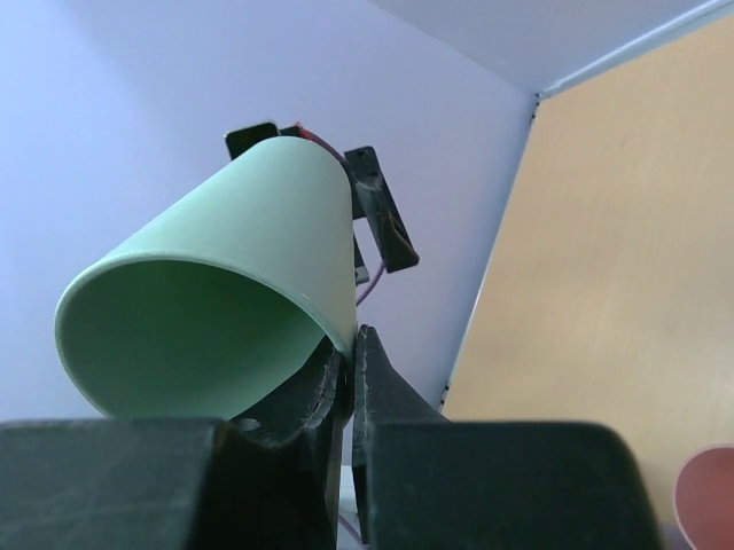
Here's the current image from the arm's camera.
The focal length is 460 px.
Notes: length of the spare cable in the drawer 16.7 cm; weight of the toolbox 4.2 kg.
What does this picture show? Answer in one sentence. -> A black gripper is holding a pale green cup by its rim, with a pink cup partly visible at the lower right.
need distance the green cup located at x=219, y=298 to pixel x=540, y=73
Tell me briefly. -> 0.903 m or so.
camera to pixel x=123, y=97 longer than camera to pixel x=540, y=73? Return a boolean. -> False
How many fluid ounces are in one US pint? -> 16 US fluid ounces
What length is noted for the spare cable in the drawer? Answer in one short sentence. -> The spare cable is 16.7 cm long.
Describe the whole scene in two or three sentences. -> A pale green cup is tilted with its open end toward the camera, pinched at the rim by dark gripper fingers. Behind it are a pale bluish-white surface, some black hardware with thin wires, and a large tan, wood-coloured panel. Part of a pink cup shows in the lower right corner.
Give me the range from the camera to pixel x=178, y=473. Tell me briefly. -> It's 0.031 m away.
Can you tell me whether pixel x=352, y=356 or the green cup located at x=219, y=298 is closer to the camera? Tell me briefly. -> That would be pixel x=352, y=356.
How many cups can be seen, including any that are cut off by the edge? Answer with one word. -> Two
